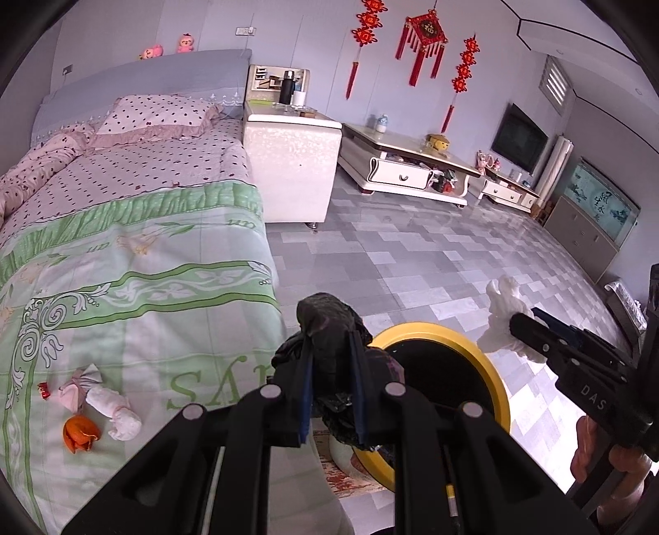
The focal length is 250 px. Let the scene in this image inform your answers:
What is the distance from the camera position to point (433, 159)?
1.820 metres

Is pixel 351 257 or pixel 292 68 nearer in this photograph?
pixel 351 257

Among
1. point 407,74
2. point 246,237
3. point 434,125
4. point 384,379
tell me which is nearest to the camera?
point 384,379

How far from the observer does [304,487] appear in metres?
0.208

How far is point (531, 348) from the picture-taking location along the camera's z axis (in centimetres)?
14.8

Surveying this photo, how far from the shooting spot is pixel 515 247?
2079mm

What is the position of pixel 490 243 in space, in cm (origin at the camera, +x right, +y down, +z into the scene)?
(145.4, -34.0, 194.4)

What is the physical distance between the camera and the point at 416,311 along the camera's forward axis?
3.654 feet

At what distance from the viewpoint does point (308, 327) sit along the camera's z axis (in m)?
0.118

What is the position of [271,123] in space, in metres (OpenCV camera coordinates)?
(-0.258, -0.700, 0.950)

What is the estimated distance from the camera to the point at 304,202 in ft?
4.138

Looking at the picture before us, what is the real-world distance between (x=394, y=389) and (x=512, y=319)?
0.448 ft

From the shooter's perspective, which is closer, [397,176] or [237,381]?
[237,381]

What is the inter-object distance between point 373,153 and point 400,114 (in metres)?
0.839

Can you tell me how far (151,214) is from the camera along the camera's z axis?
0.490 m

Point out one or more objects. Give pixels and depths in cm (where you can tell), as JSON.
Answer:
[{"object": "orange peel", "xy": [80, 431]}, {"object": "small red wrapper", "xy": [43, 389]}, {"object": "grey tiled floor", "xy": [412, 255], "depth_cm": 143.8}, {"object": "crumpled black plastic bag", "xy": [329, 329], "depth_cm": 11.6}, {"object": "bed", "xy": [136, 255], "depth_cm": 38.7}]

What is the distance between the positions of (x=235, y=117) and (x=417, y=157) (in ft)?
4.641

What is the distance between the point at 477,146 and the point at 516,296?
3532mm
